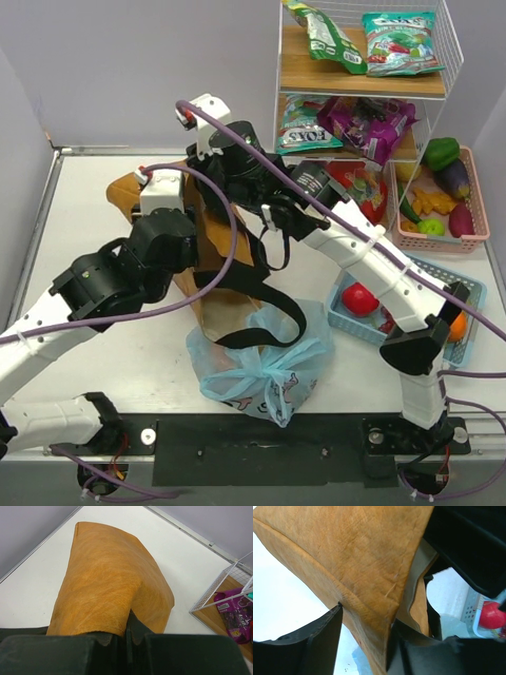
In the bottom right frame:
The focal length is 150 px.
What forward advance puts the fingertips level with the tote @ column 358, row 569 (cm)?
0.6 cm or so.

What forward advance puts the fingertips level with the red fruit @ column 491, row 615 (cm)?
12.5 cm or so.

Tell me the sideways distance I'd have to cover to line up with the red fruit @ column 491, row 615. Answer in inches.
13.0 in right, approximately.

